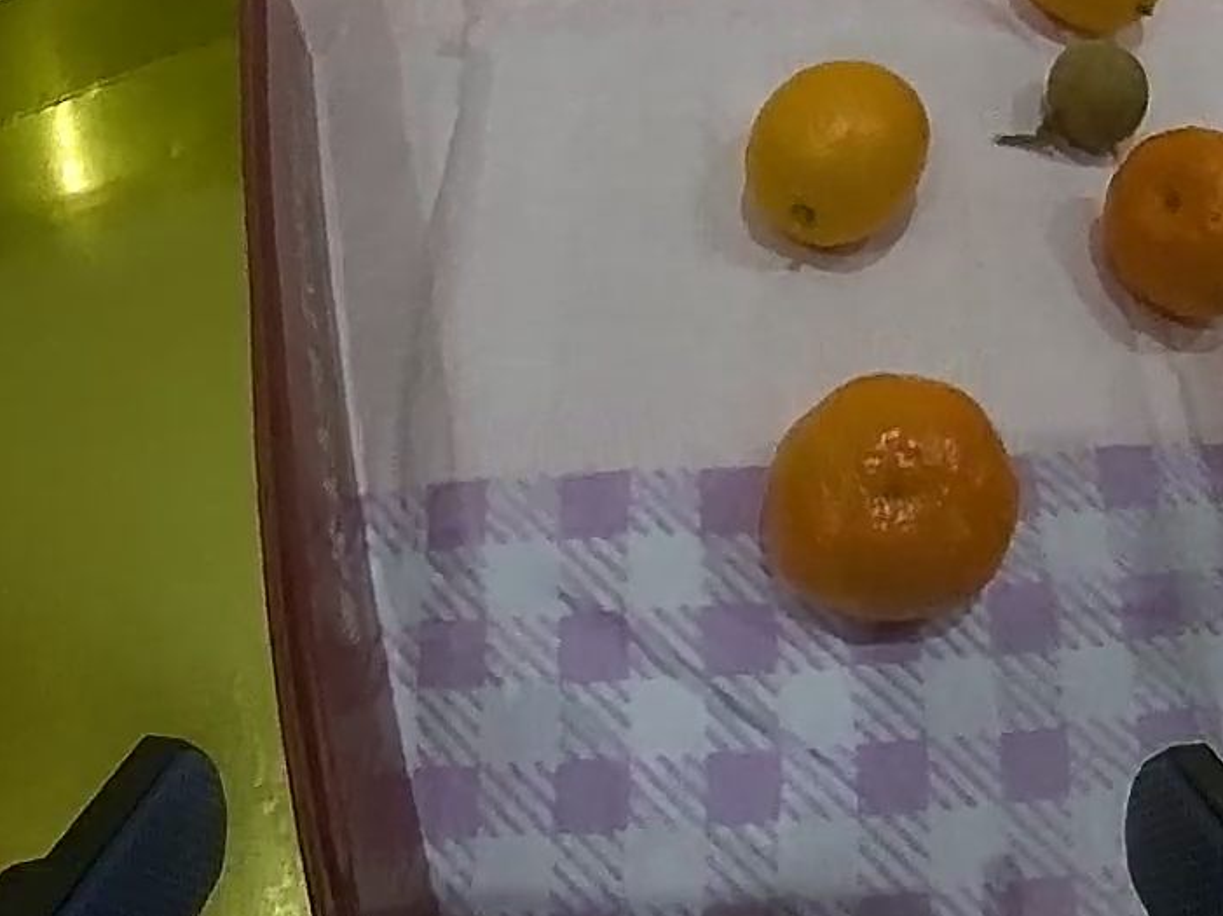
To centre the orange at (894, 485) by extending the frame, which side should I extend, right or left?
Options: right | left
right
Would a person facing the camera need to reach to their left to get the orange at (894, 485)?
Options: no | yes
yes
